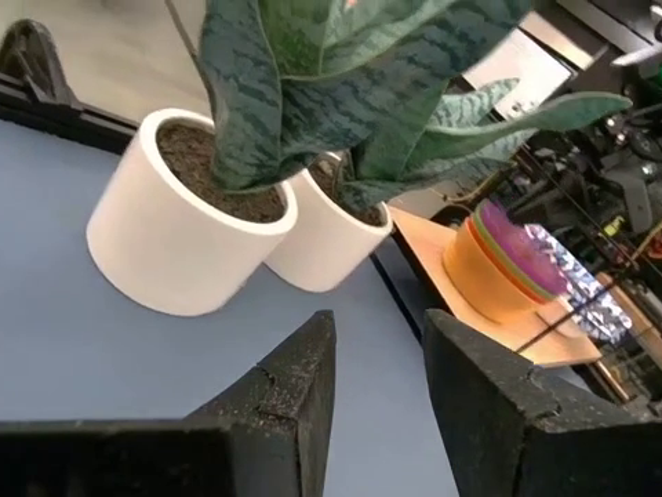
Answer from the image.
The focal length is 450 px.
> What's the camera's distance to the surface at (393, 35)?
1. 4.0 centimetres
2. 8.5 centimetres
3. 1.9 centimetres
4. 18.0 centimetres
4. 18.0 centimetres
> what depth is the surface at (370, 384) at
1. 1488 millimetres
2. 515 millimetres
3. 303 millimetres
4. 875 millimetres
3. 303 millimetres
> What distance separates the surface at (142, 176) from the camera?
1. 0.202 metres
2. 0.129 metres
1. 0.202 metres
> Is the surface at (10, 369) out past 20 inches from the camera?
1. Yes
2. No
2. No
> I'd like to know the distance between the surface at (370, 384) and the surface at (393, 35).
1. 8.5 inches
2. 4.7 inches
1. 8.5 inches
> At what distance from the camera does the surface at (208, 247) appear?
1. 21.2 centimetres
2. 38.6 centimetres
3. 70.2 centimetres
1. 21.2 centimetres
